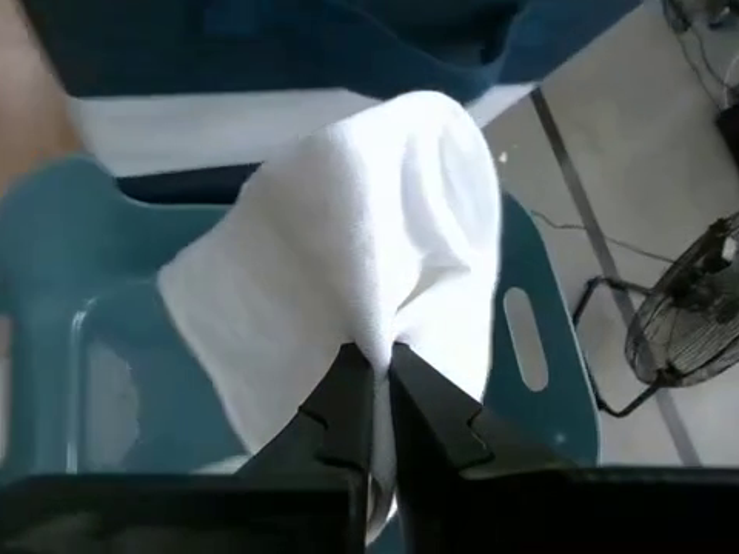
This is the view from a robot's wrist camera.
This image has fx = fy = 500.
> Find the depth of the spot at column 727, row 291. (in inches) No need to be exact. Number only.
53
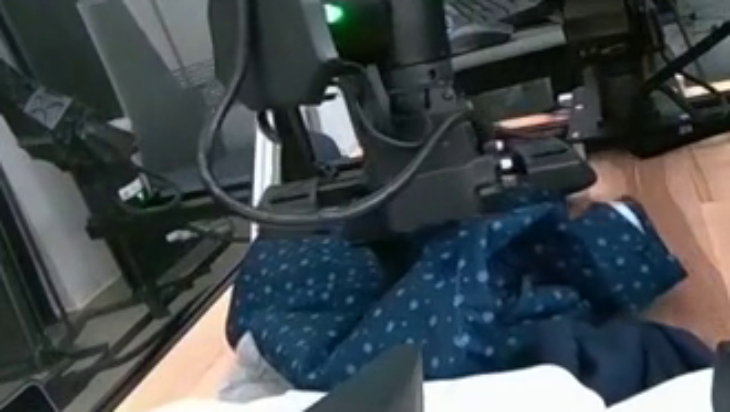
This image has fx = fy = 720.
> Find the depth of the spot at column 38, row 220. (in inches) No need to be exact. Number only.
116
